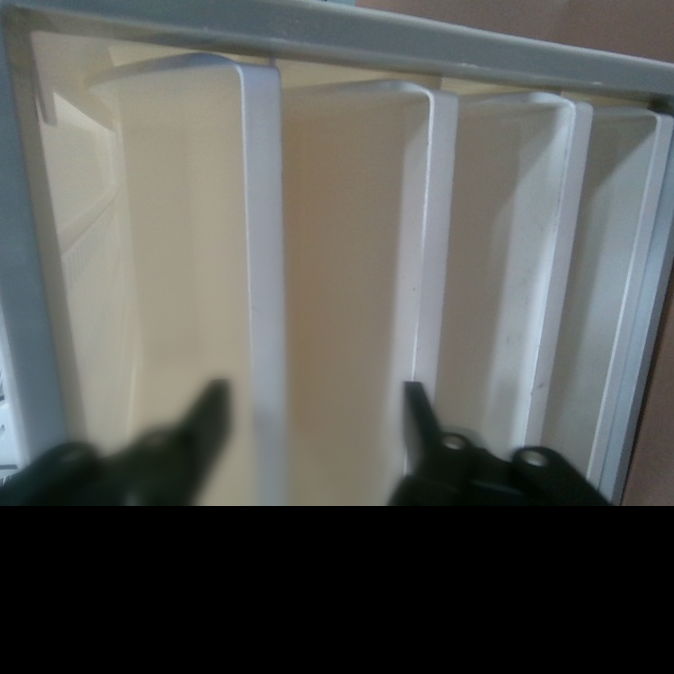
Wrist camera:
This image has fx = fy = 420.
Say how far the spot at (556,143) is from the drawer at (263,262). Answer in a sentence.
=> The Euclidean distance from the spot at (556,143) to the drawer at (263,262) measures 5.5 inches.
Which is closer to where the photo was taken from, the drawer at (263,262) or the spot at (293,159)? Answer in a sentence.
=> From the camera's viewpoint, the closer of the drawer at (263,262) and the spot at (293,159) is the drawer at (263,262).
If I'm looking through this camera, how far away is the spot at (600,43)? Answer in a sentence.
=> Along the camera's viewing axis, the spot at (600,43) is 10.1 inches out.
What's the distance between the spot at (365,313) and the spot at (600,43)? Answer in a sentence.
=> Measured in 3D, the distance from the spot at (365,313) to the spot at (600,43) is 8.8 inches.
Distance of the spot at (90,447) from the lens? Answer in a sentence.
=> The depth of the spot at (90,447) is 4.2 inches.
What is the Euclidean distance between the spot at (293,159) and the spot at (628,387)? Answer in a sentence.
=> The distance separating the spot at (293,159) and the spot at (628,387) is roughly 10.0 inches.
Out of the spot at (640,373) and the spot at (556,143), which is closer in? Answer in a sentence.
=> Between the spot at (556,143) and the spot at (640,373), the nearer to the camera turns out to be the spot at (556,143).
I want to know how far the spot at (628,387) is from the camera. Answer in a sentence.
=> The distance from the camera to the spot at (628,387) is 9.1 inches.
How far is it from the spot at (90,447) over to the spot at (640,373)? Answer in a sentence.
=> The distance of the spot at (90,447) from the spot at (640,373) is about 10.4 inches.
